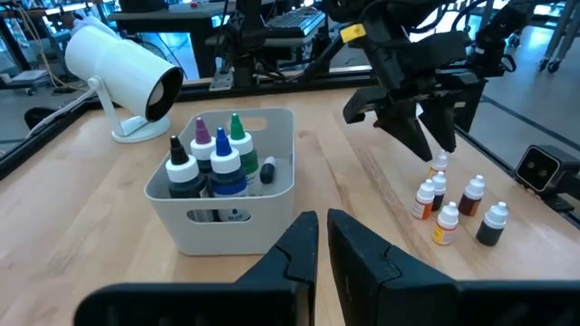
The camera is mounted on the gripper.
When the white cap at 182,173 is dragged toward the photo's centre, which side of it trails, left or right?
left
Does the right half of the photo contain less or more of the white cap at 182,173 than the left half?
less
